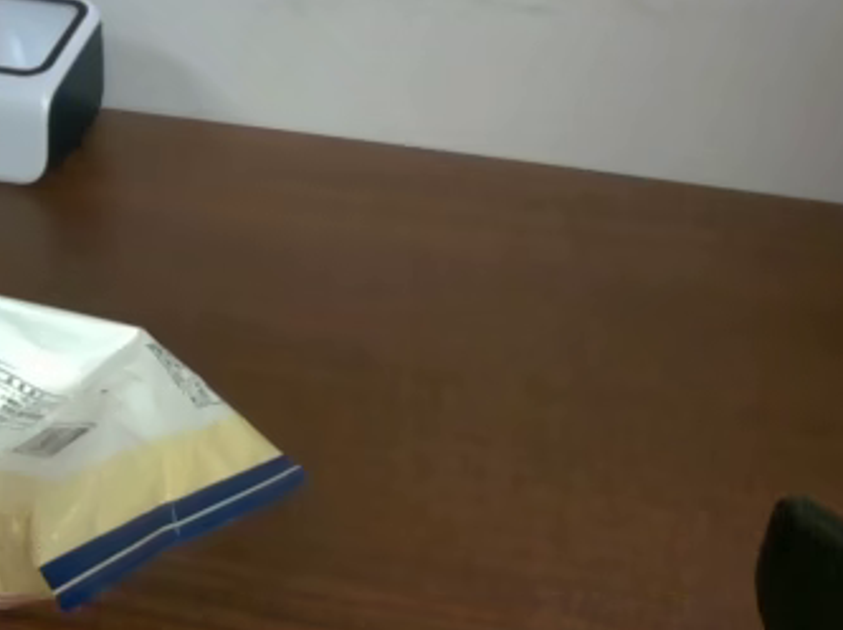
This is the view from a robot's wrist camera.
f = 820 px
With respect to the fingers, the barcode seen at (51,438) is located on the left.
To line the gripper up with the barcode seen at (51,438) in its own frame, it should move 0.096 metres left and 0.092 metres down.
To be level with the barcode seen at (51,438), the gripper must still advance 0.133 metres.
